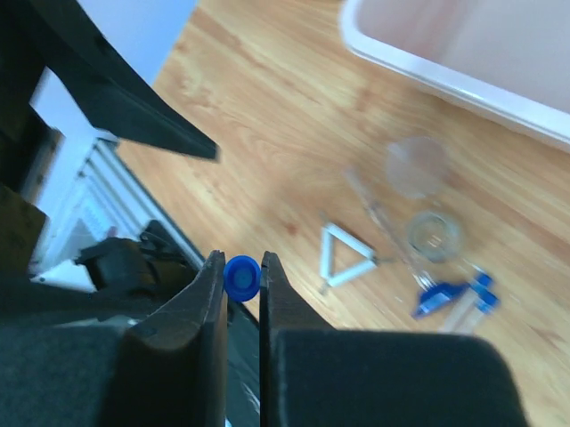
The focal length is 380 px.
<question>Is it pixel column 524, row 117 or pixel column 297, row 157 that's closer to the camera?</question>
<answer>Pixel column 524, row 117</answer>
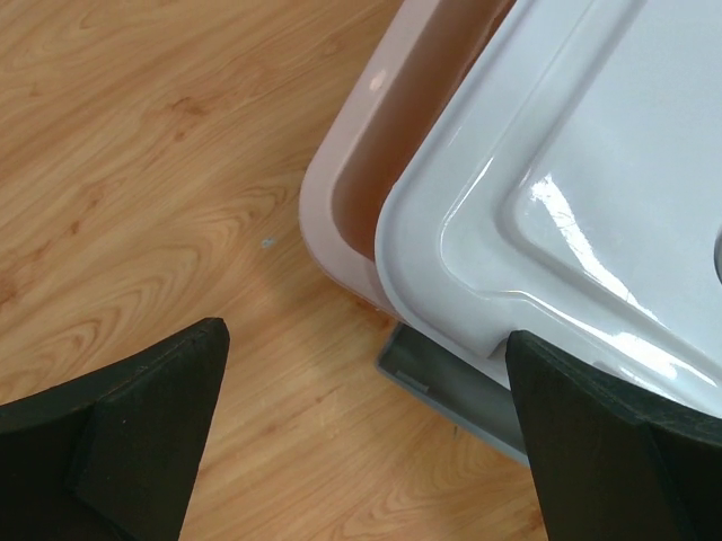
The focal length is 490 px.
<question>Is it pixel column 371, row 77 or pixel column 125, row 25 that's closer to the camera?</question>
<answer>Pixel column 371, row 77</answer>
